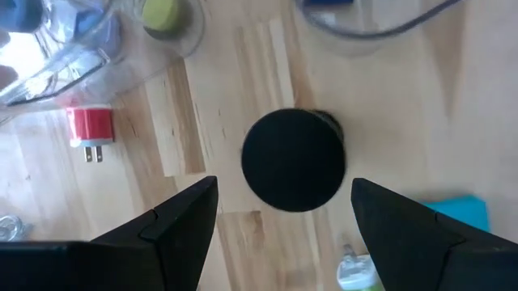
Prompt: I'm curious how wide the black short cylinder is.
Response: I'd say 4.4 centimeters.

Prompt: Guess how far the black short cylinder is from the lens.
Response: Maybe 11.2 centimeters.

